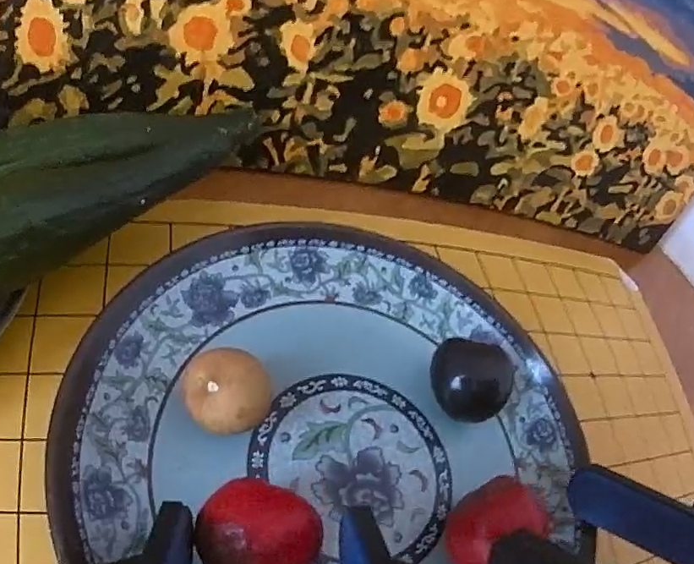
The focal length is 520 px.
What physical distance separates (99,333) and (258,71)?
0.417 feet

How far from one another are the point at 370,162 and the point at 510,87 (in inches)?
3.13

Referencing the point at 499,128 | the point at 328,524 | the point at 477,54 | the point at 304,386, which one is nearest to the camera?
the point at 328,524

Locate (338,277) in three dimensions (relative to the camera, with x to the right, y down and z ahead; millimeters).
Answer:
(-3, -2, 190)

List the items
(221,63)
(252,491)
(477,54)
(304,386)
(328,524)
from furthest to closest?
1. (477,54)
2. (221,63)
3. (304,386)
4. (328,524)
5. (252,491)

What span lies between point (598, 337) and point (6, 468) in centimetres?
26.6

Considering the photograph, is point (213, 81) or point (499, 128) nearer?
point (213, 81)

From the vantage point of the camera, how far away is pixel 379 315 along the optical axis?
0.626ft

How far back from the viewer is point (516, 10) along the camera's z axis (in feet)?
0.655

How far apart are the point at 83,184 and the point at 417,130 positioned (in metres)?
0.157

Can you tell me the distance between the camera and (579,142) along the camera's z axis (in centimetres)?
26.0

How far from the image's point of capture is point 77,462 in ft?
0.366

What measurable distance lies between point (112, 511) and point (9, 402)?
0.168 ft

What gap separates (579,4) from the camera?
19.9cm

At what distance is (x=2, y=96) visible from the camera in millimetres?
171

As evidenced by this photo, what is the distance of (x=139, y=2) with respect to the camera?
165 mm

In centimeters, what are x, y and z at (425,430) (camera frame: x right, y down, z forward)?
(2.7, 4.9, 16.8)

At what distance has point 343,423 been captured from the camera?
159mm

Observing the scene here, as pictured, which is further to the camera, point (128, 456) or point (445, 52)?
point (445, 52)

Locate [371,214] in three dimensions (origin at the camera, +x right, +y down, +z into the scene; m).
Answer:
(0.012, -0.032, 0.245)

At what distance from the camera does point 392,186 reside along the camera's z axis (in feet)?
0.857

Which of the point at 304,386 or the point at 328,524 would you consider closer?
the point at 328,524

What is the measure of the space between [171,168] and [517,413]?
0.148 meters
